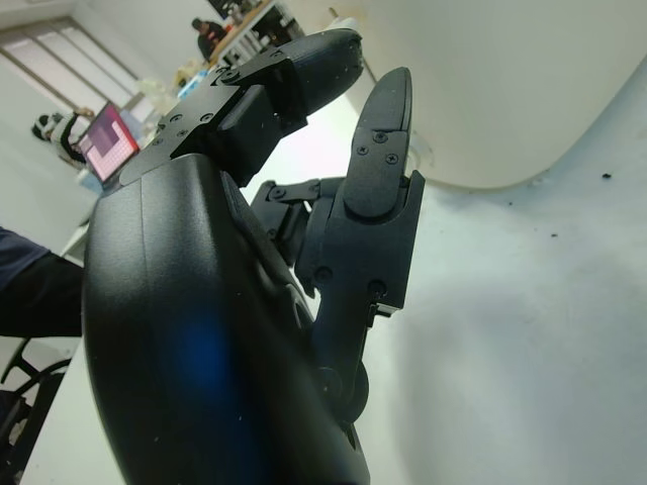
pixel of the person: [207, 34]
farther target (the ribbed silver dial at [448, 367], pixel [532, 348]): Ribbed silver dial not visible.
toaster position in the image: Not in view.
point-to-point distance pixel [593, 317]–pixel [533, 460]: 0.034 meters.
